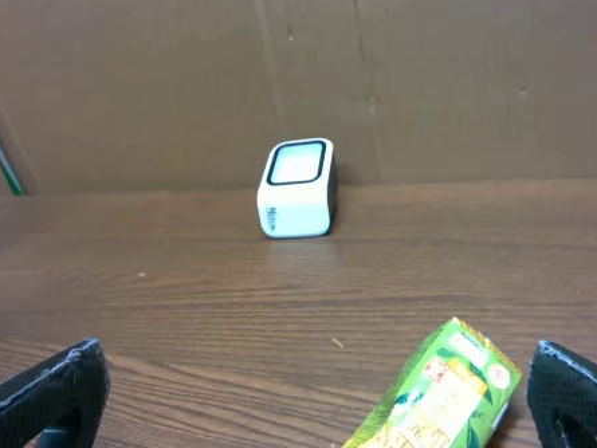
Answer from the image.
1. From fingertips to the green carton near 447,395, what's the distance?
0.188 meters
